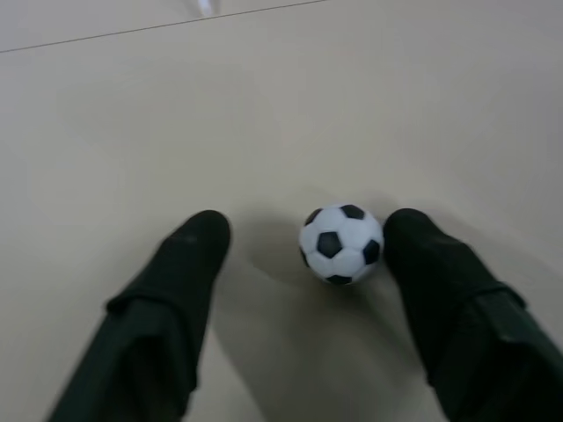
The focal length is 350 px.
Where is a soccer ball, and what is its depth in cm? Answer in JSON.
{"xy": [340, 237], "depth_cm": 8.9}
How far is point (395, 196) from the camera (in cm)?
11.5
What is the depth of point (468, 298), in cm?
6.3
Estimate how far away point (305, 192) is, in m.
0.12
